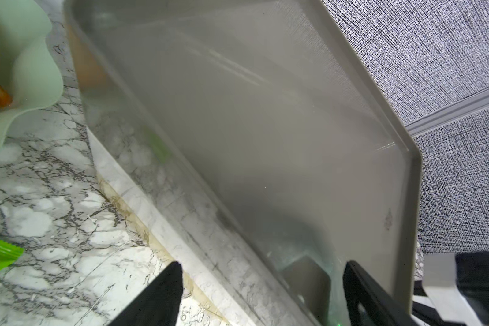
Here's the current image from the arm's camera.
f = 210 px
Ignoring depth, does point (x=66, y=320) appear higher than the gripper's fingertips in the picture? No.
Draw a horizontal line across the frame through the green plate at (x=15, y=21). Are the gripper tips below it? Yes.
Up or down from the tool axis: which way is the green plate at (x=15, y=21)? Up.
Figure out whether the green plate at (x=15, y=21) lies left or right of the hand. Left.
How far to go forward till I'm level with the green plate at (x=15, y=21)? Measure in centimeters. Approximately 16.5cm.
